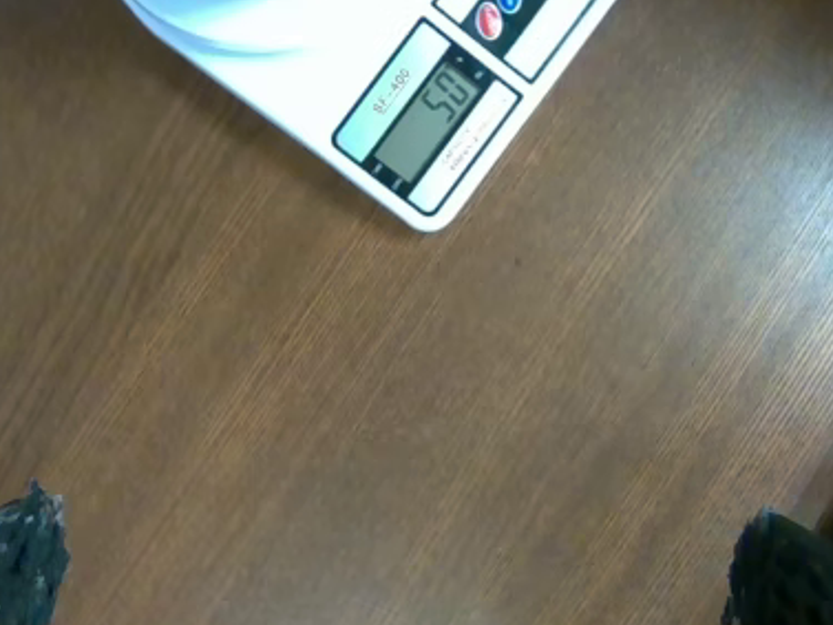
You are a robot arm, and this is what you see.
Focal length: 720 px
Prompt: Is the red button to the gripper's left or to its right? Reply in plain English.
Response: From what I can see, right.

Prompt: Shift needed to aim at the scale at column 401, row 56, excluding any forward motion? Reply in plain English.
Response: Just 0.4 centimetres left and 2.8 centimetres up.

Prompt: Which way in the onboard image, up or down, gets the tool pointing at the red button? Reply in plain English.
Response: Needs to go up.

Prompt: Robot, how far forward along the gripper's pointing direction is the red button from your fingertips? Reply in plain English.
Response: 26.0 centimetres in the pointing direction.

